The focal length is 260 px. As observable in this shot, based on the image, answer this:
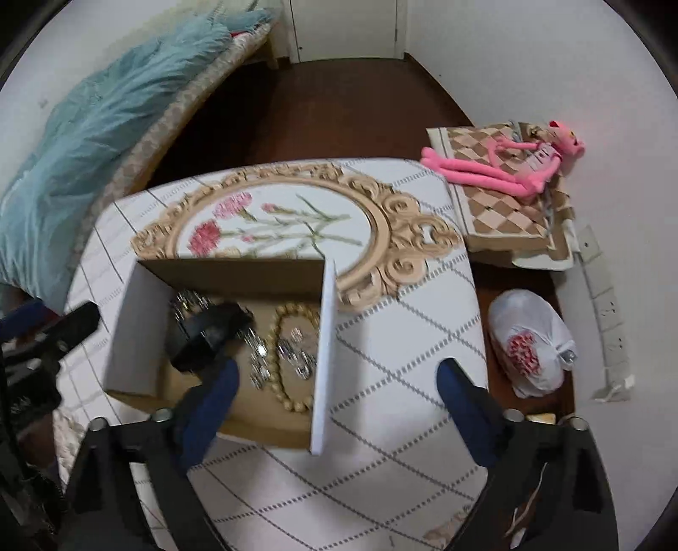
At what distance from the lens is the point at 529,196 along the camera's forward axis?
0.537 metres

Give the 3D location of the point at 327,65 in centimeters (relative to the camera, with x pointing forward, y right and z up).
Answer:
(146.0, -7.9, 170.4)

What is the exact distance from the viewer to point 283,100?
3.973 feet

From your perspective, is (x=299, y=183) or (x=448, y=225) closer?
(x=448, y=225)

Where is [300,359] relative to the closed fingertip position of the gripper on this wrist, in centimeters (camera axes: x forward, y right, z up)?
(7.9, -3.2, -2.2)

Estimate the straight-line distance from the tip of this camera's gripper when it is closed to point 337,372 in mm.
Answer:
82

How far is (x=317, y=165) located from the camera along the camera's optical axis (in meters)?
0.300

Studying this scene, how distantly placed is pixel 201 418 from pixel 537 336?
2.088ft

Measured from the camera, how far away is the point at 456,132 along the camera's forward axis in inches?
25.70

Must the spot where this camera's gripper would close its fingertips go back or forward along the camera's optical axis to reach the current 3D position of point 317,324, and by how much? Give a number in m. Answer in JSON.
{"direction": "forward", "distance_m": 0.088}

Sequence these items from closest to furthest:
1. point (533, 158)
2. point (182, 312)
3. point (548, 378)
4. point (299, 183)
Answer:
point (182, 312), point (299, 183), point (548, 378), point (533, 158)

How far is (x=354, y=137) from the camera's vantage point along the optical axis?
3.274 ft

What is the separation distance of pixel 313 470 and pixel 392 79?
193.2 cm

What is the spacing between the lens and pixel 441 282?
9.05 inches

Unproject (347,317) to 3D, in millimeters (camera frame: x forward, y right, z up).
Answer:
(223, 9, -25)

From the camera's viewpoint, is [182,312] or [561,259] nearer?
[182,312]

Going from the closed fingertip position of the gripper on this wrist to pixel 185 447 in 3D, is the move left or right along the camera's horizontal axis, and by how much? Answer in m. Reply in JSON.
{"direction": "left", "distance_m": 0.048}

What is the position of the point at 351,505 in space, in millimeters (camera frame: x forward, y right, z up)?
(157, 11, -175)

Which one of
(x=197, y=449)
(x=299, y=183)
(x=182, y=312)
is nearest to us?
(x=197, y=449)

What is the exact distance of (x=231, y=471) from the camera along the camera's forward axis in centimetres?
17.1

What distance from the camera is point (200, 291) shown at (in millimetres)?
230

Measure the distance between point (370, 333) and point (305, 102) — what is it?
1448 millimetres

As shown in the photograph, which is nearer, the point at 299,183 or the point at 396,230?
the point at 396,230

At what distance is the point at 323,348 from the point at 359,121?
1233 millimetres

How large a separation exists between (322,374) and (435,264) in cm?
15.9

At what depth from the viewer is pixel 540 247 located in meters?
0.489

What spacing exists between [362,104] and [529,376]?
54.58 inches
